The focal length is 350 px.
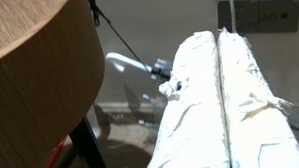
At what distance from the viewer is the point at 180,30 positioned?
79.7 cm

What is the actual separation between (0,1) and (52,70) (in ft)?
0.42

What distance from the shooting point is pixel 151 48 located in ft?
2.79

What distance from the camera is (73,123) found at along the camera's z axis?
0.48m

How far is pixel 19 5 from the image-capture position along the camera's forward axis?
17.71 inches

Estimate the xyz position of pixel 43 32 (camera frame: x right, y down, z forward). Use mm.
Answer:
(-117, -56, 393)

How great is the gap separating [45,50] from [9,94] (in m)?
0.06

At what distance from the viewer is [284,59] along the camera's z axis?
81.1cm

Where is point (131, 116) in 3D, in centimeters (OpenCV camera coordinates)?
(-5.1, 9.5, 102.2)

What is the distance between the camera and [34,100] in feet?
1.35

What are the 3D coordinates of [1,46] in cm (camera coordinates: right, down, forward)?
(-15.8, -4.1, 38.7)

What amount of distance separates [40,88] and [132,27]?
429 mm

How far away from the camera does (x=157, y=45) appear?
840 mm

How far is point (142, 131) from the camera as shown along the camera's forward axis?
1.01 metres

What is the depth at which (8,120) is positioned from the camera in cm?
39.7

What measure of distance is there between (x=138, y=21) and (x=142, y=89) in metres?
0.22

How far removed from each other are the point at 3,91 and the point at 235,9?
1.676 ft

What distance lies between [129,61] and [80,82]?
1.262 ft
